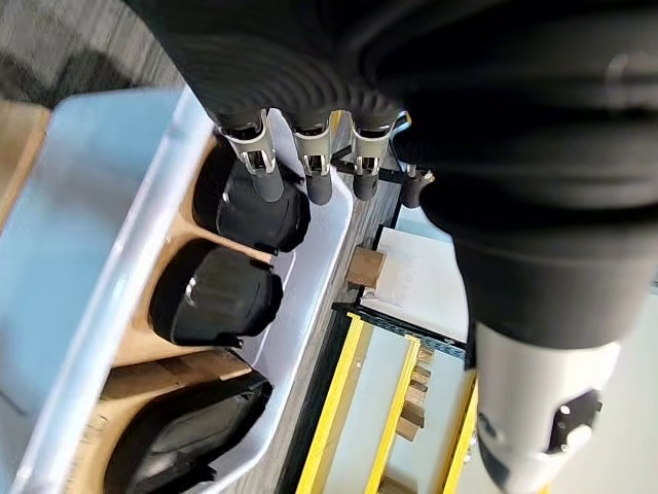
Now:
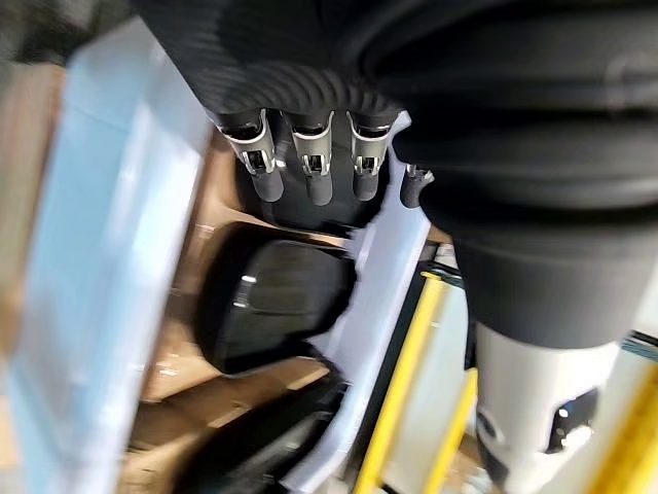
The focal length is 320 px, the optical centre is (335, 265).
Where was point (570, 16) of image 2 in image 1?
on the gripper
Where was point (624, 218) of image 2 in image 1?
on the gripper
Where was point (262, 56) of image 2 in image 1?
on the gripper
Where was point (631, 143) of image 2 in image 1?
on the gripper
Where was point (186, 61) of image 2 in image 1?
on the gripper
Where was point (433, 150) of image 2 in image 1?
on the gripper
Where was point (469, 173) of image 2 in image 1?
on the gripper
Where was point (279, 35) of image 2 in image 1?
on the gripper
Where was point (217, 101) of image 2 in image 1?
on the gripper
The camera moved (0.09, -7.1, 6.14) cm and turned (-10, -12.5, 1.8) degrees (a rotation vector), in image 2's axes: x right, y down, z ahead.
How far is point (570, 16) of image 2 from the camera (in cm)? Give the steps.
Match in image 1: it moves with the camera, so can't triangulate
Depth by eye ~ 3.8 cm
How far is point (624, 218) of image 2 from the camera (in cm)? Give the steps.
Match in image 1: it moves with the camera, so can't triangulate
Depth by eye ~ 4.7 cm
